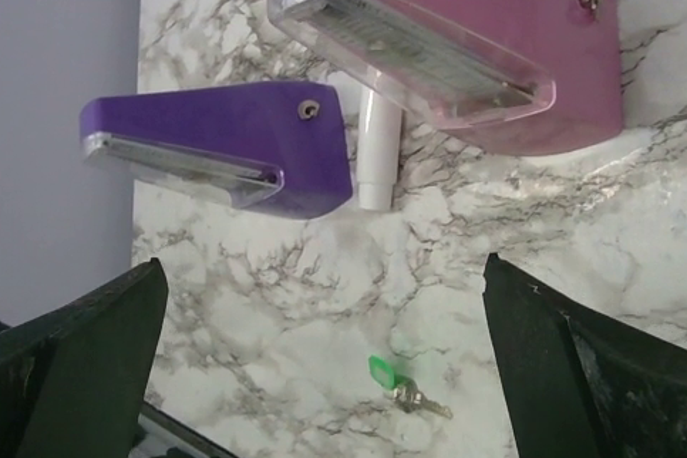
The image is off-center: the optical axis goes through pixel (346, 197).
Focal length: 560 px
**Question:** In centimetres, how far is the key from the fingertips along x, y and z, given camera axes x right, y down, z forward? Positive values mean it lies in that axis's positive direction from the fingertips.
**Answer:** (5.4, 13.1, 26.6)

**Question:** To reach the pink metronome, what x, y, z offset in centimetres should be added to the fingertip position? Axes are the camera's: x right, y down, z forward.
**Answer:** (6.6, -9.3, 9.7)

